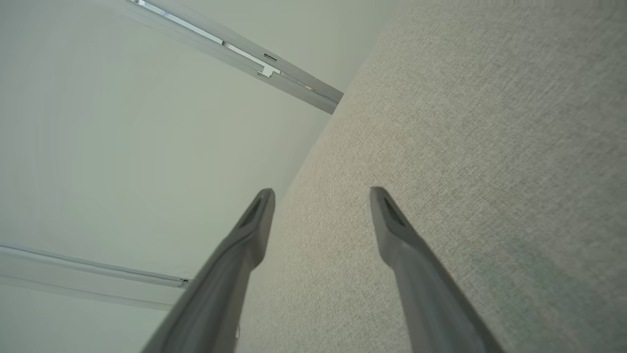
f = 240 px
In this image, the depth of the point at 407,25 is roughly 29.0cm.
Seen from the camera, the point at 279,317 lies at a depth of 32.6cm.
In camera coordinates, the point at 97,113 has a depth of 66.0cm.
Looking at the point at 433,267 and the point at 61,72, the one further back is the point at 61,72.
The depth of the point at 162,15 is 55.9cm.
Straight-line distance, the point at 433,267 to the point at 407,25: 31.5cm.
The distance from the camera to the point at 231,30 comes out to 60.0cm.
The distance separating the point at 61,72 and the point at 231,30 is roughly 46.1cm.
